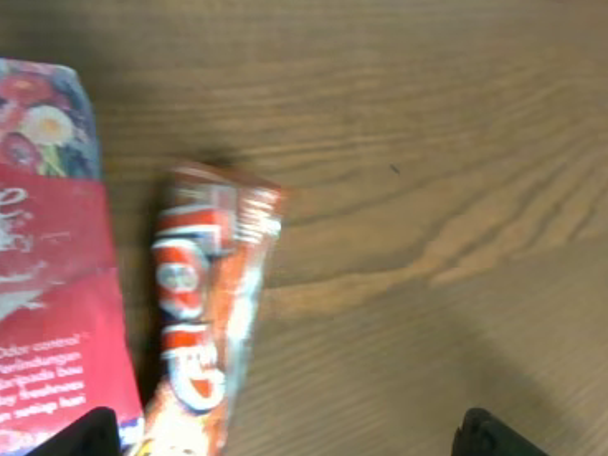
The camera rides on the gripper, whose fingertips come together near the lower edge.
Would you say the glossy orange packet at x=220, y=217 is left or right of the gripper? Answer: Left.
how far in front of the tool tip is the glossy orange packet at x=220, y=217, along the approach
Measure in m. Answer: 0.127 m.
